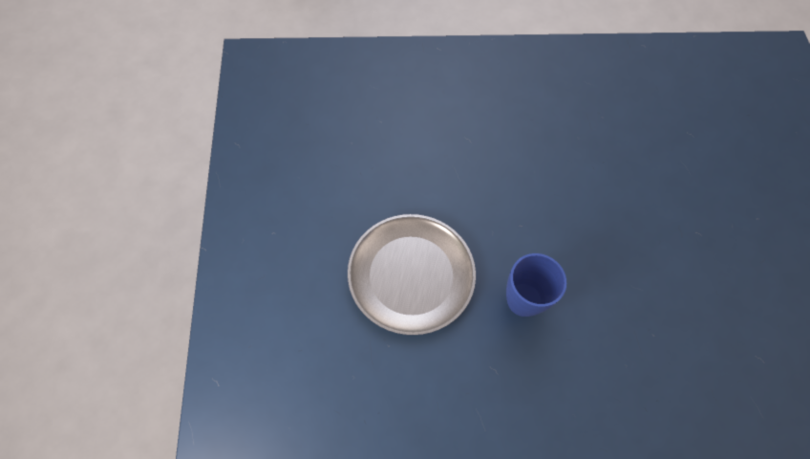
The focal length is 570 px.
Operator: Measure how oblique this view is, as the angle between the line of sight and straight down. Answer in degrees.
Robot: ~25 deg.
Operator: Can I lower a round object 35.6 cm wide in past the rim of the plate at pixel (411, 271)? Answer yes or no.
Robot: No.
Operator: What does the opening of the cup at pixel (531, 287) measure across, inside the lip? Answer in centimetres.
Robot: ~6.7 cm.
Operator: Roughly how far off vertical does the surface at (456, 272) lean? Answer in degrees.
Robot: ~77 deg.
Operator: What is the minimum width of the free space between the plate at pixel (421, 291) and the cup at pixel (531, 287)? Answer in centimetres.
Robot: ~4.5 cm.
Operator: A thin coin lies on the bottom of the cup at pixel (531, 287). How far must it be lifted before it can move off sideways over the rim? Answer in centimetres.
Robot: ~8.2 cm.
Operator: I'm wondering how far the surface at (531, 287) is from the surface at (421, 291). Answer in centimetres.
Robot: ~16.0 cm.
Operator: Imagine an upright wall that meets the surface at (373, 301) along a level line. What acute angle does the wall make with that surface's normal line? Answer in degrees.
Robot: ~16 deg.
